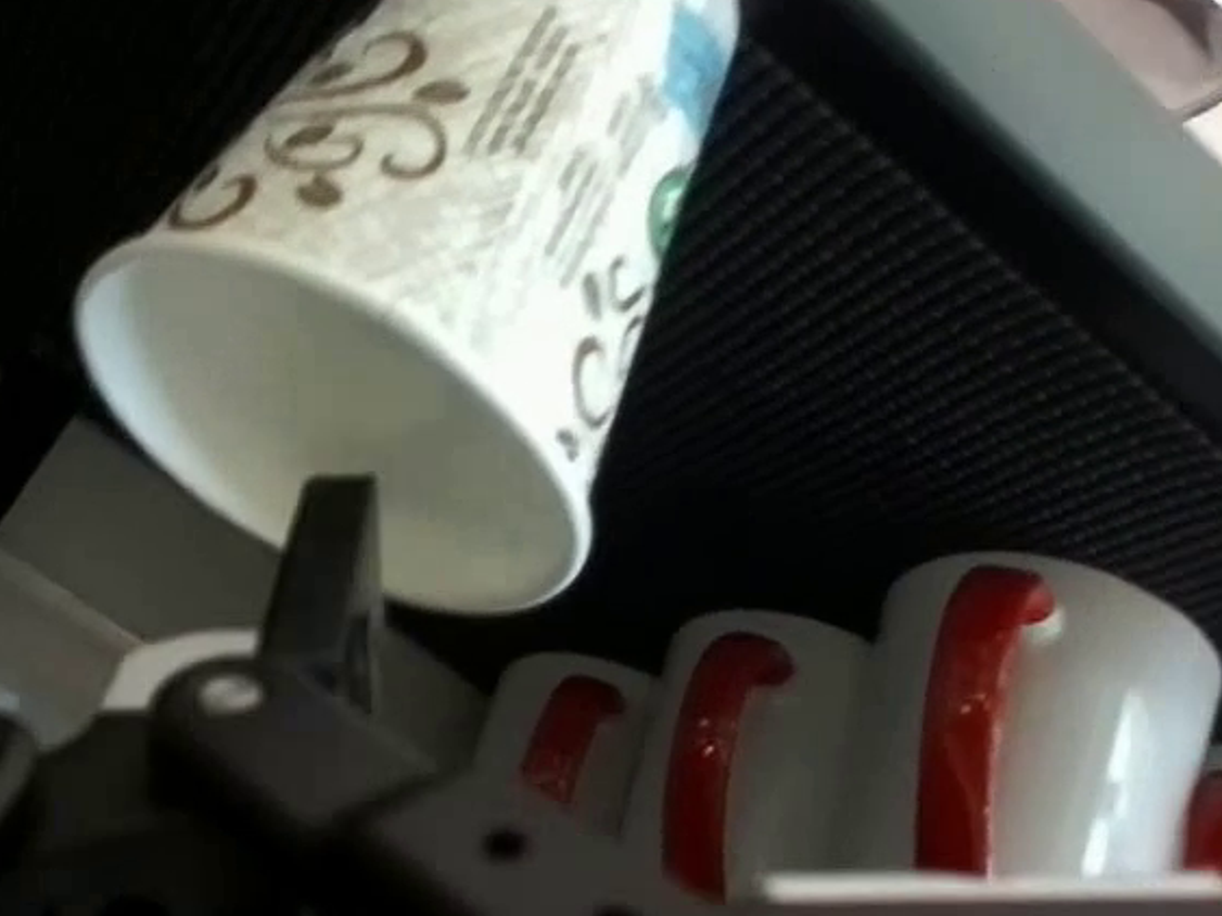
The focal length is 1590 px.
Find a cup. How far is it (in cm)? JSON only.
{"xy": [376, 307], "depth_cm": 21.5}
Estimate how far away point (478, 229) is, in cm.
22.8
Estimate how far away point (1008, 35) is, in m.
0.31
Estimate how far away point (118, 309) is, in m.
0.25
